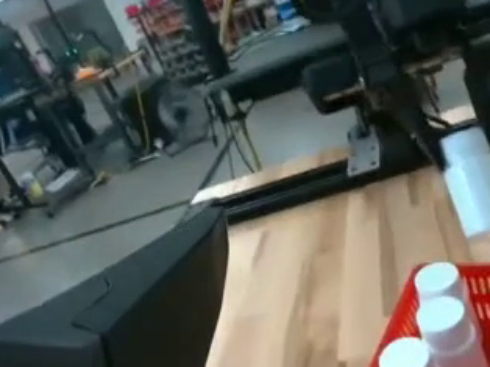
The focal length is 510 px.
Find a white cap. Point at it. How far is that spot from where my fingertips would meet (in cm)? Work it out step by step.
Where the fingertips would meet: at (368, 231), depth: about 11.0 cm
White cap: at (447, 327), depth: about 34.8 cm
Ahead = object depth - fingertip depth = 34.8 - 11.0 = 23.8 cm
Right of the fingertips: about 7.7 cm
Down from the fingertips: about 10.9 cm
Total distance = sqrt(ahead^2 + right^2 + down^2) = sqrt(23.8^2 + 7.7^2 + 10.9^2) = 27.3 cm
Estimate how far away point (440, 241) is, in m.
0.560
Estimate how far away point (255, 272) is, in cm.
64.2
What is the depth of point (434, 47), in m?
0.355
